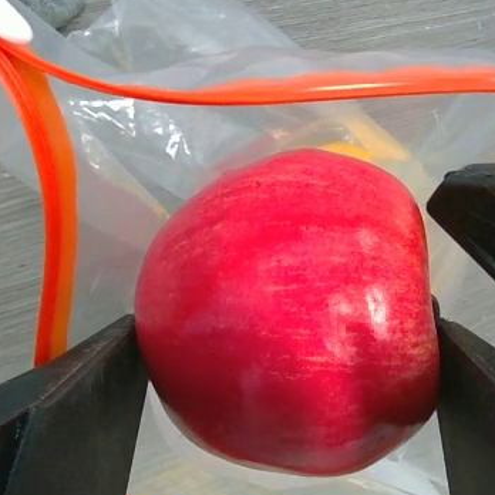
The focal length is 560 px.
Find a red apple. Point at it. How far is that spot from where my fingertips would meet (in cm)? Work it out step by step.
Where the fingertips would meet: at (286, 332), depth ~ 14.9 cm
Red apple: at (286, 330), depth ~ 10.4 cm
Forward = object depth - fingertip depth = 10.4 - 14.9 = -4.5 cm
Right of the fingertips ~ 0.1 cm
Down from the fingertips ~ -0.5 cm
Distance = sqrt(forward**2 + right**2 + down**2) = sqrt((-4.5)**2 + 0.1**2 + (-0.5)**2) = 4.5 cm
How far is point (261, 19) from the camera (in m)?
0.336
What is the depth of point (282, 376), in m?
0.104
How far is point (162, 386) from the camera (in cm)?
12.1
